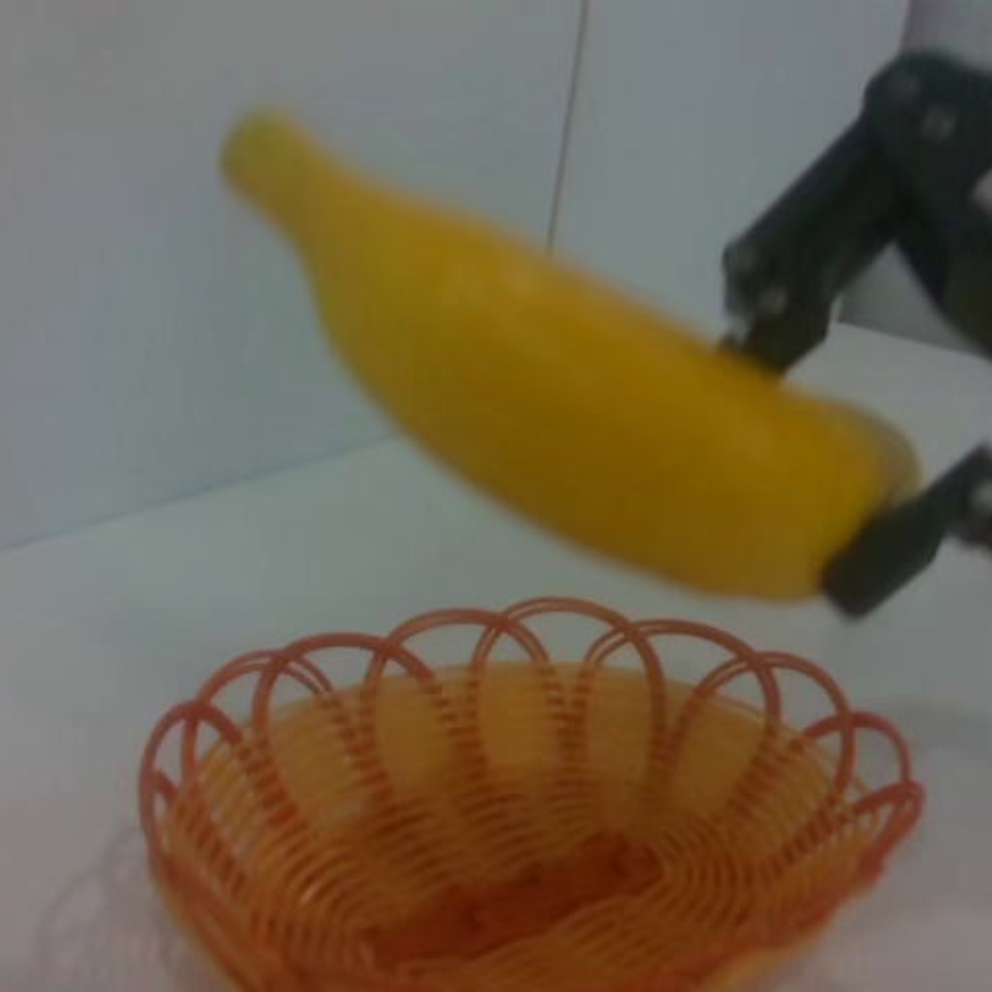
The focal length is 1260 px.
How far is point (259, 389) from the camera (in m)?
0.516
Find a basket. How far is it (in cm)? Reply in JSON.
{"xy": [530, 817], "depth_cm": 31.2}
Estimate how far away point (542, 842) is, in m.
0.306
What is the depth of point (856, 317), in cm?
93.4
